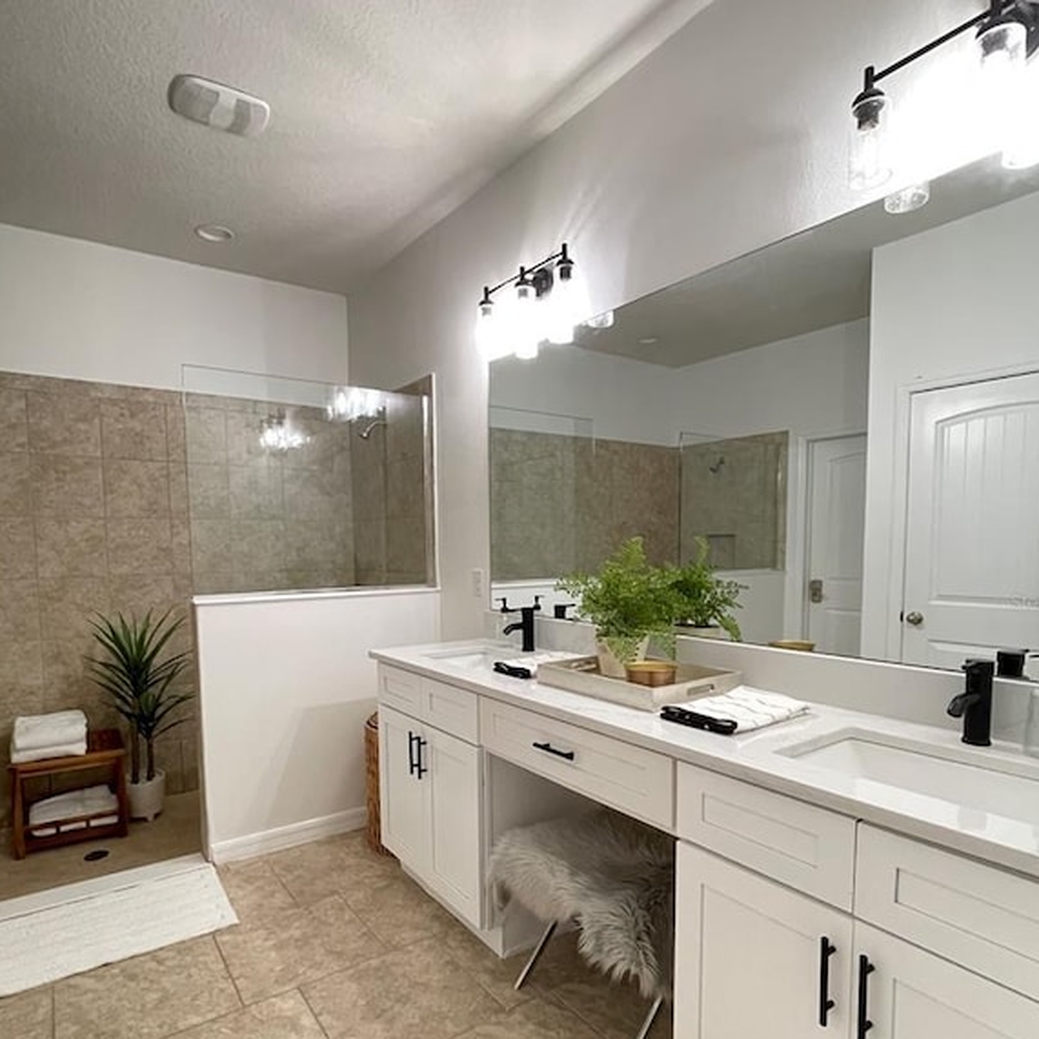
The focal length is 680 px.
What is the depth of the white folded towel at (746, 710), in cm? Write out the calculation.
Opposite edges: (682, 707), (809, 710)
True size: about 28.7 cm
Size in the image = sqrt((809 - 682)^2 + (710 - 707)^2) = 127 px
Depth = focal length * true size / size in the image = 680 * 28.7 / 127 = 153.7 cm
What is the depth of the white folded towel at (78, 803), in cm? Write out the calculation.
Opposite edges: (28, 817), (118, 798)
True size: about 39.8 cm
Size in the image = sqrt((118 - 28)^2 + (817 - 798)^2) = 92 px
Depth = focal length * true size / size in the image = 680 * 39.8 / 92 = 294.2 cm
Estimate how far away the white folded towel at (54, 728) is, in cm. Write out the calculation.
Opposite edges: (12, 733), (87, 726)
True size: about 31.3 cm
Size in the image = sqrt((87 - 12)^2 + (733 - 726)^2) = 75 px
Depth = focal length * true size / size in the image = 680 * 31.3 / 75 = 283.8 cm
